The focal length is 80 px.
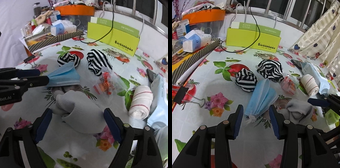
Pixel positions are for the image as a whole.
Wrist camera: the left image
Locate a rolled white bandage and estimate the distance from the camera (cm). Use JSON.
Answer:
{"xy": [140, 102], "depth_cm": 11.5}

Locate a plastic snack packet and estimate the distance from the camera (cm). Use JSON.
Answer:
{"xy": [108, 82], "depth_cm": 15.8}

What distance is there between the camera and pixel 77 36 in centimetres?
39.6

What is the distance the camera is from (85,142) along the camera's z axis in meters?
0.106

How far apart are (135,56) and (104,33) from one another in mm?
185

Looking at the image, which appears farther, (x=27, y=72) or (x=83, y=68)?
(x=83, y=68)

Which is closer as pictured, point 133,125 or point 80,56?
point 133,125

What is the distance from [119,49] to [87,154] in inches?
15.88

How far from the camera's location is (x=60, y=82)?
6.27 inches

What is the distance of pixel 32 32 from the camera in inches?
16.54

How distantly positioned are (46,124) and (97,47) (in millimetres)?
329

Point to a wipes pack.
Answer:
(161,103)

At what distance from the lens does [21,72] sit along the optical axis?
0.411 feet

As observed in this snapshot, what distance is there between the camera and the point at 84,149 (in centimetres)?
9.9

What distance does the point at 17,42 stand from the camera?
597 millimetres

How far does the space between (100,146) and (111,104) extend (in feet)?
0.284

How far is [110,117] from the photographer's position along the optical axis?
3.50 inches

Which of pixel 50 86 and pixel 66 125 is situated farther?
pixel 50 86

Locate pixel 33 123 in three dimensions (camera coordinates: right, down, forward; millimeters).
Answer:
(-55, 44, 67)

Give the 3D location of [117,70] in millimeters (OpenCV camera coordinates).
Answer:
(103, -43, 225)
